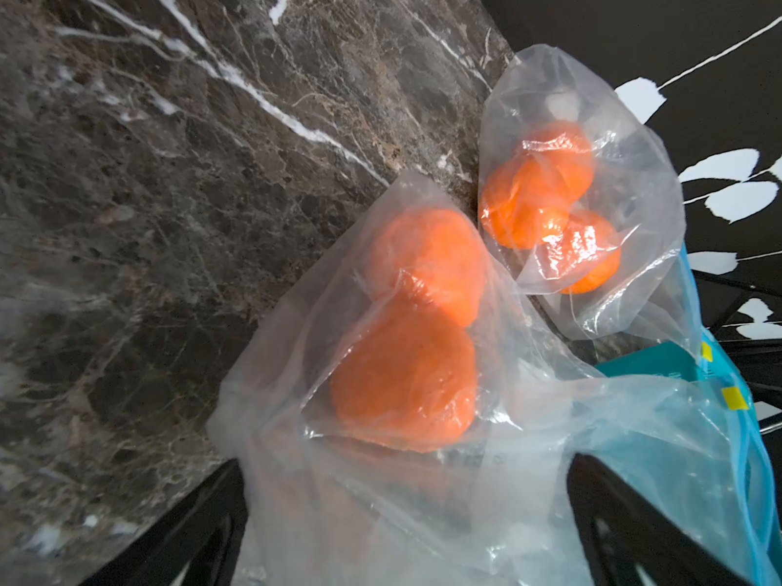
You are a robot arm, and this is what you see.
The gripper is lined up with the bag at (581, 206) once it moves 14.1cm right and 2.2cm up.
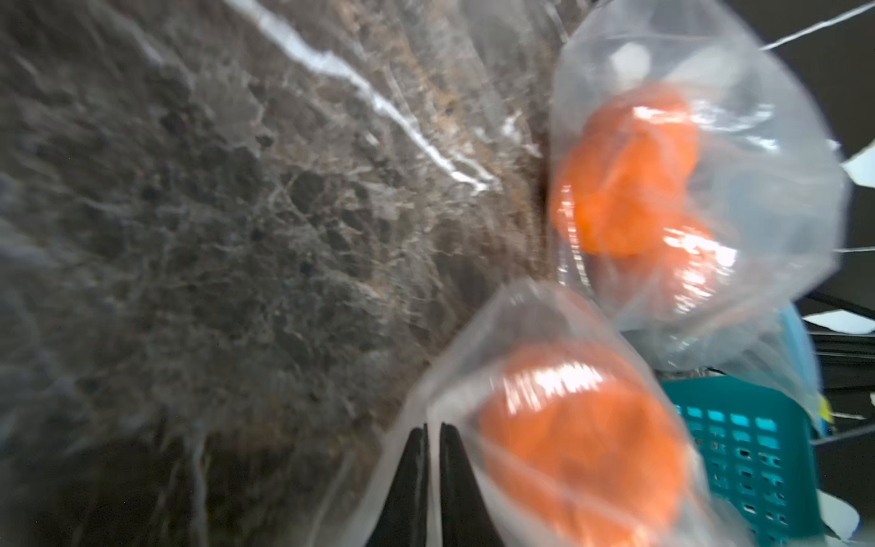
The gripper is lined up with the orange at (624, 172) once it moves 10.5cm right and 5.5cm up.
